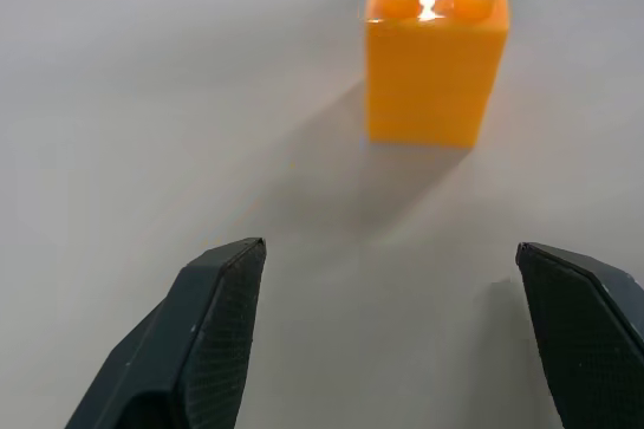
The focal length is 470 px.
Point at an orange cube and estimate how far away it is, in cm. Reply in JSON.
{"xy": [436, 15], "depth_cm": 10.3}
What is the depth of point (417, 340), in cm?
10.2
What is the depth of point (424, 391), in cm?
9.6
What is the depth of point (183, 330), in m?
0.063
